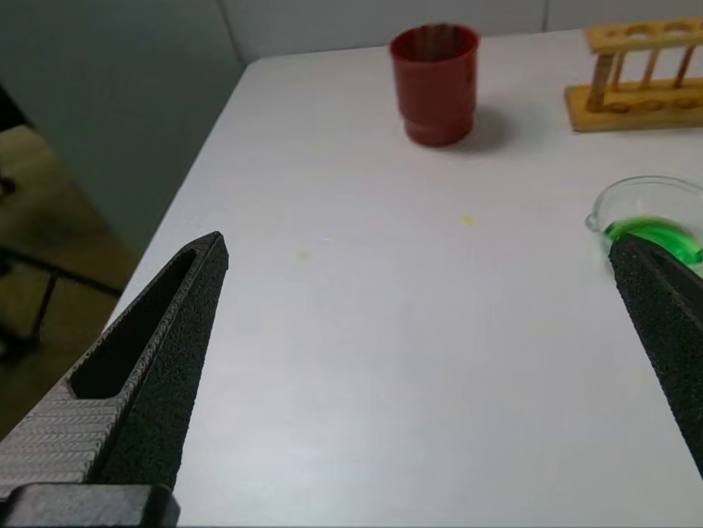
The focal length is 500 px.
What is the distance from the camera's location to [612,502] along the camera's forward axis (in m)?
0.258

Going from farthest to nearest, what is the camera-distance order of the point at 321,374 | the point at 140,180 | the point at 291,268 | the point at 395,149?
the point at 140,180, the point at 395,149, the point at 291,268, the point at 321,374

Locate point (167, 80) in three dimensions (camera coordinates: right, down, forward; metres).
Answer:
(-0.274, -0.275, 0.753)

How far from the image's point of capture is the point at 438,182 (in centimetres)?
44.6

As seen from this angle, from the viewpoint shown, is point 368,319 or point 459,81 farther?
point 459,81

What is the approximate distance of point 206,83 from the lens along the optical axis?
74.6 cm

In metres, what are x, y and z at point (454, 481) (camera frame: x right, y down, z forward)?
(0.060, 0.125, 0.281)

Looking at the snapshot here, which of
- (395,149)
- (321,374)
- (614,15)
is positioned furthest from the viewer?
(614,15)

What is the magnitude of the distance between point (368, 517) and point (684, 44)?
428 millimetres

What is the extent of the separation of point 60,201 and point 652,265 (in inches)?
86.78

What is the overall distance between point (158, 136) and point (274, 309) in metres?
0.588

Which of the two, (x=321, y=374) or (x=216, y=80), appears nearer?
(x=321, y=374)

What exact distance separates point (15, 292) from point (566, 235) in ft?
5.753

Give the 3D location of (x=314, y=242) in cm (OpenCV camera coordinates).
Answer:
(-3.1, -1.8, 42.5)

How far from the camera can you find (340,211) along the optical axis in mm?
444

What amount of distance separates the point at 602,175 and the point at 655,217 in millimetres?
67

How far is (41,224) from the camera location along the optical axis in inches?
73.80

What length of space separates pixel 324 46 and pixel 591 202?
1.401 ft

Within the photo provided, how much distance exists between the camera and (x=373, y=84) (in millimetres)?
572

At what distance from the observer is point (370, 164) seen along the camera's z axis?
0.479 meters

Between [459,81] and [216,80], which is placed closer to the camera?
[459,81]

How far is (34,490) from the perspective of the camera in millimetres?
65

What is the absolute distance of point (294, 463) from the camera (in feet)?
1.005
